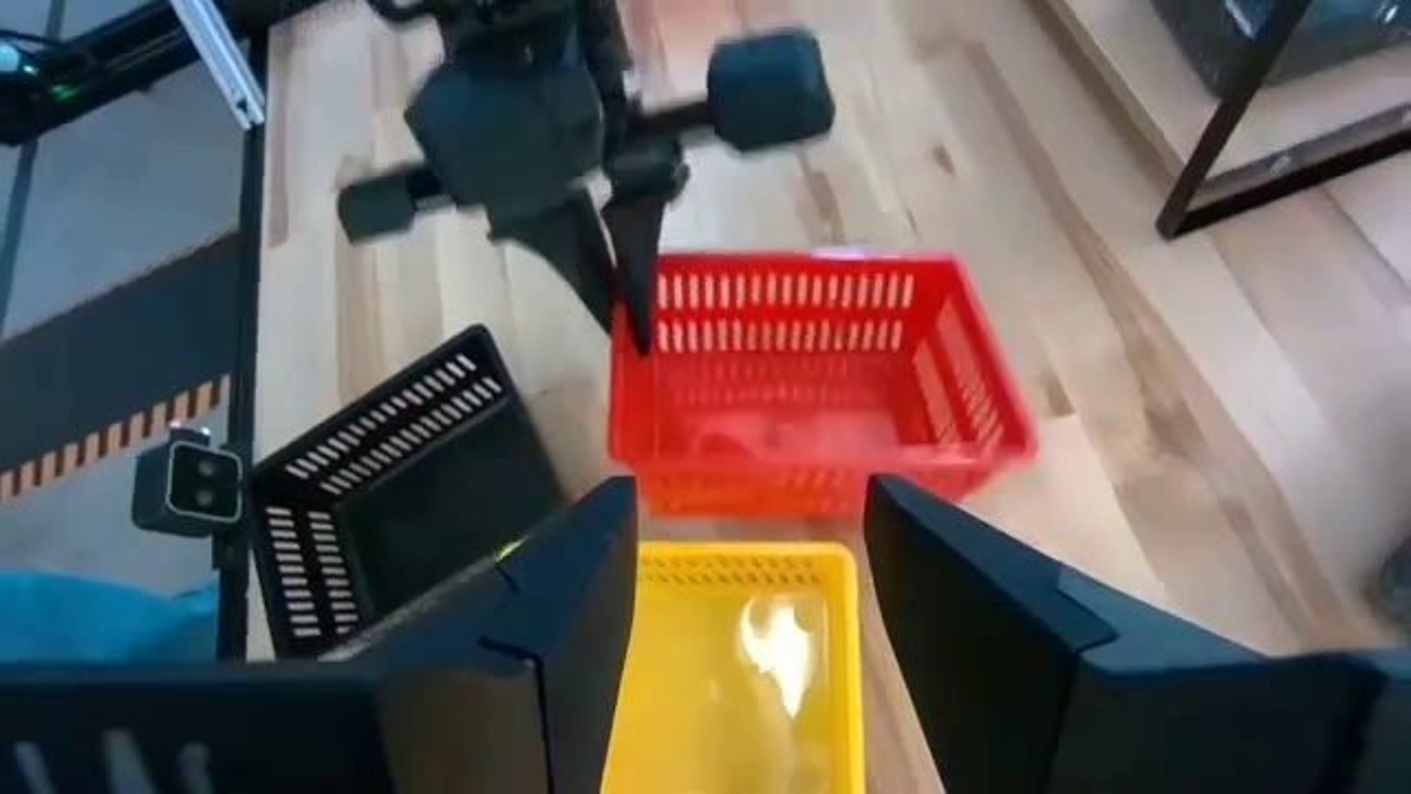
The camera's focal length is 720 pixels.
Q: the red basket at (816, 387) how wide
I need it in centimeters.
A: About 15 cm.
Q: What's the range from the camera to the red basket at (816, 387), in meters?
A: It's 0.35 m away.
